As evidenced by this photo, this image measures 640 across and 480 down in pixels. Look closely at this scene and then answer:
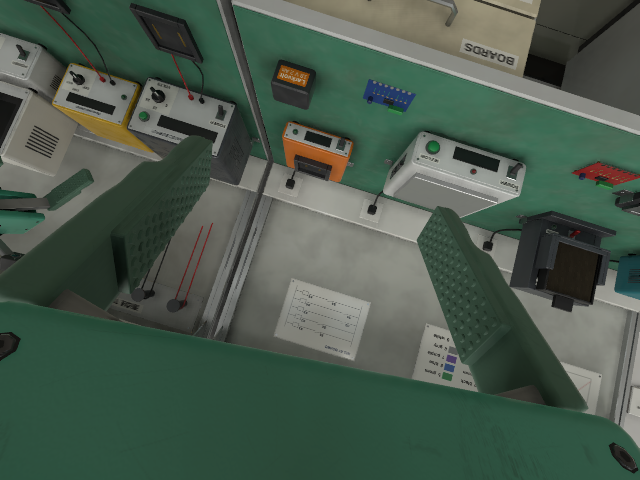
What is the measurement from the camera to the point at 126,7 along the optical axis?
0.567 meters

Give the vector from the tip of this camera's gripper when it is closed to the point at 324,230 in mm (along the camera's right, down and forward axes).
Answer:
(15, -15, 1011)

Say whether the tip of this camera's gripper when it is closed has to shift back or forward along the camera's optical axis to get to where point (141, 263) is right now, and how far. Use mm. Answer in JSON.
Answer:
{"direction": "back", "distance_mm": 55}

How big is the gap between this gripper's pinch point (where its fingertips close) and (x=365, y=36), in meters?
0.462

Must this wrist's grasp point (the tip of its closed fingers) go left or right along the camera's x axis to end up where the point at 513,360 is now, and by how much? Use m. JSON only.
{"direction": "right", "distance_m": 0.053}

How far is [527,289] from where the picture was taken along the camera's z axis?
88.2cm

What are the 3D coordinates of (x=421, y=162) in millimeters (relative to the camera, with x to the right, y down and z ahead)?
(210, -160, 637)

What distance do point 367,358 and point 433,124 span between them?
0.820 metres

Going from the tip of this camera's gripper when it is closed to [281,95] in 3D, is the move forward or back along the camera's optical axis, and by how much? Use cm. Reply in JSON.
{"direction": "forward", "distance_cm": 45.5}

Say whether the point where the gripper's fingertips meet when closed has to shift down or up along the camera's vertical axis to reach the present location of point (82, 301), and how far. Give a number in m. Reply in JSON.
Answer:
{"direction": "down", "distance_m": 0.033}

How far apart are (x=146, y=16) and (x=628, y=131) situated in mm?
844

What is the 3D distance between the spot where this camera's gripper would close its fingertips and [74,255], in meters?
0.099

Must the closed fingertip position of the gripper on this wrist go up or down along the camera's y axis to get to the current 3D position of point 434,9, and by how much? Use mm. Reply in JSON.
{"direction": "up", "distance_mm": 372}

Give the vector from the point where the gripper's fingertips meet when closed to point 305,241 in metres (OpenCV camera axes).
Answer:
(-0.056, 0.027, 1.002)

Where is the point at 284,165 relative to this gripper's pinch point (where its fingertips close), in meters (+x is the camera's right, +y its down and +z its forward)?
(-0.135, -0.259, 1.013)

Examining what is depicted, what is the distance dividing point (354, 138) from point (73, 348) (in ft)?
2.646

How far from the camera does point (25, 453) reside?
0.103 ft

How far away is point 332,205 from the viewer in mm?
1145

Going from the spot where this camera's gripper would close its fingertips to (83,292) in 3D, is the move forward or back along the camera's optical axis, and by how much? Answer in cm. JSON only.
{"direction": "back", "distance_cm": 7.5}

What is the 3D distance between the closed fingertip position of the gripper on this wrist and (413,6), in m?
0.556
